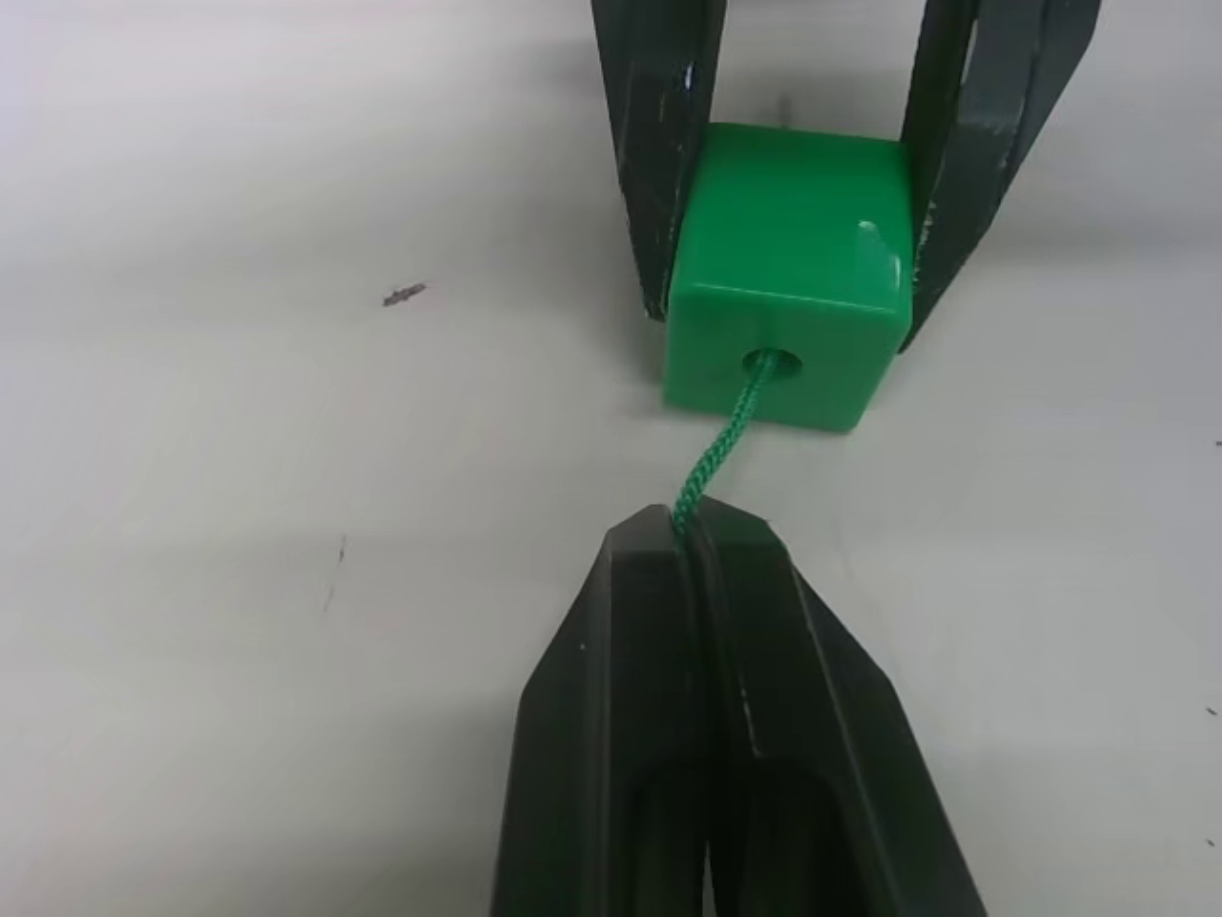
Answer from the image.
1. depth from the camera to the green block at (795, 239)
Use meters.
0.089m
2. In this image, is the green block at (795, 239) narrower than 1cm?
nope
